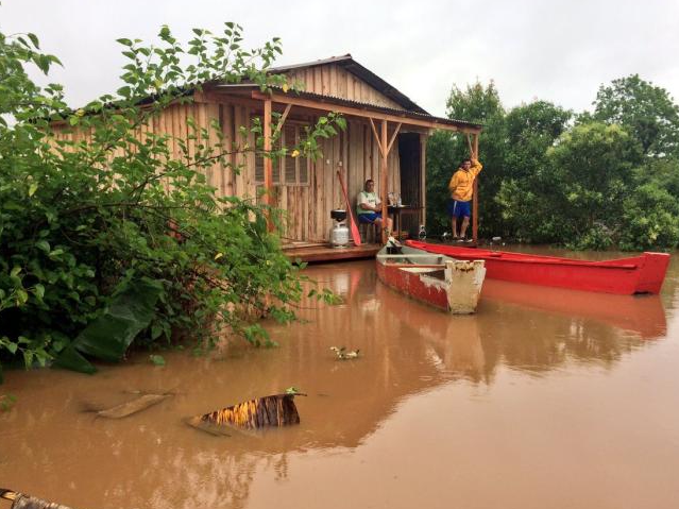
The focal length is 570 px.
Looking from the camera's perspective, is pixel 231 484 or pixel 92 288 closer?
pixel 231 484

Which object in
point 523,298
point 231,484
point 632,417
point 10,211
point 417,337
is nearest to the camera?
point 231,484

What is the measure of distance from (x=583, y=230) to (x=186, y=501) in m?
14.7

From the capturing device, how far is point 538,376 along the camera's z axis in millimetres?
4234

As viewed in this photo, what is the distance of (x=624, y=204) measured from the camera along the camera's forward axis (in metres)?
14.3

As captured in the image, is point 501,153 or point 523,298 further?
point 501,153

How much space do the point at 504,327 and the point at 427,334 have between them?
2.90 ft

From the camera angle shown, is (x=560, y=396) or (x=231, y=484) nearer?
(x=231, y=484)

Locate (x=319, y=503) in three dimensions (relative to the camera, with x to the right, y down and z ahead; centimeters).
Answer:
(-9, 108, 247)

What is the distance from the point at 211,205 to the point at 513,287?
5.39 meters

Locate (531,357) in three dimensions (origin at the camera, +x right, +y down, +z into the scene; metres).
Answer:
(1.63, 0.87, 4.78)

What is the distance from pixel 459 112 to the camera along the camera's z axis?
18.7m

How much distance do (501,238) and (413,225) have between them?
123 inches

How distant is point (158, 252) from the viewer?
4.19 m

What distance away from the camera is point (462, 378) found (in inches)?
165

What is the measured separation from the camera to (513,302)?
7305 mm

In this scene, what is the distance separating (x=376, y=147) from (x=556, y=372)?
10528 millimetres

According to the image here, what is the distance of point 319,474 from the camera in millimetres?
2739

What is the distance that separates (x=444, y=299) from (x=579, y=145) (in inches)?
391

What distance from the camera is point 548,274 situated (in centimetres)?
829

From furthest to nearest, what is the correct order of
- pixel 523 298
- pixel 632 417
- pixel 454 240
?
pixel 454 240
pixel 523 298
pixel 632 417

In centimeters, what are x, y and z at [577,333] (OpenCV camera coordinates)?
(240, 79, 567)

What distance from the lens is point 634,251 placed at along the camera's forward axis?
546 inches
